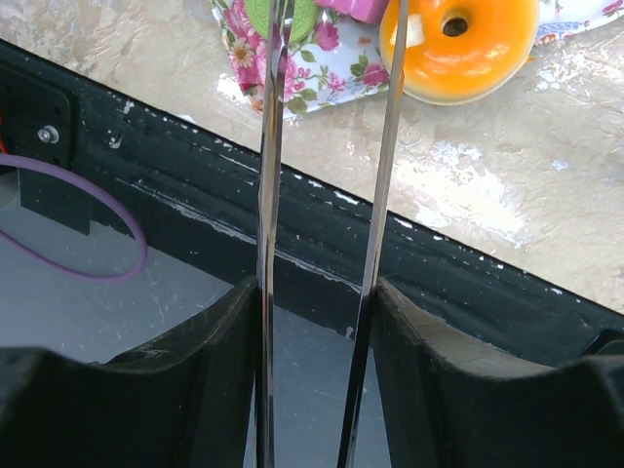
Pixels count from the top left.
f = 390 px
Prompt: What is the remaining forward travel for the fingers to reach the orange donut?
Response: 98 millimetres

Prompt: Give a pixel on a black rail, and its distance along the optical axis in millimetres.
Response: (390, 253), 276 millimetres

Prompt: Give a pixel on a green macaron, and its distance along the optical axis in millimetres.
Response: (302, 15), 212 millimetres

